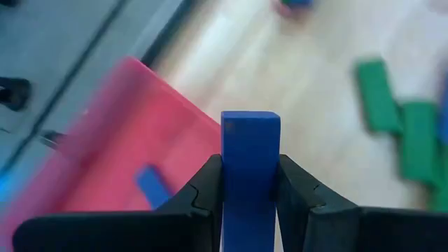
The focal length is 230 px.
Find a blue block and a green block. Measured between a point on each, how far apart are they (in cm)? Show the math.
Blue block: pixel (157, 193), depth ≈ 25.6 cm
Green block: pixel (381, 115), depth ≈ 20.8 cm
Difference across the image ≈ 23.7 cm
Depth difference = 25.6 - 20.8 = 4.8 cm
Total distance = √(difference across the image² + depth difference²) = √(23.7² + 4.8²) = 24.2 cm
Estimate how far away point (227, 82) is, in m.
0.276
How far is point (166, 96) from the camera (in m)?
0.295
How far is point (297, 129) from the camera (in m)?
0.242
